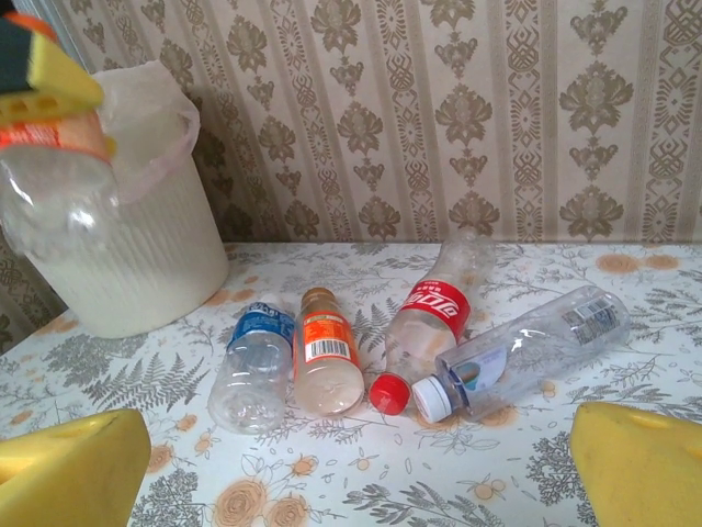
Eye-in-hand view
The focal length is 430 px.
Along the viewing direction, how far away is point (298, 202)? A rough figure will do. ~28 inches
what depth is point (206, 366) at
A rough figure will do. ~19 inches
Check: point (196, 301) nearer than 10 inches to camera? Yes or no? no
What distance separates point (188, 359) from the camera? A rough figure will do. ~19 inches
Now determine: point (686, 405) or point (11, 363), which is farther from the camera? point (11, 363)
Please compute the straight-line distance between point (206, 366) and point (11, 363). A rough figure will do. ~13 inches
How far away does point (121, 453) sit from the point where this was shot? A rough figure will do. ~3 inches
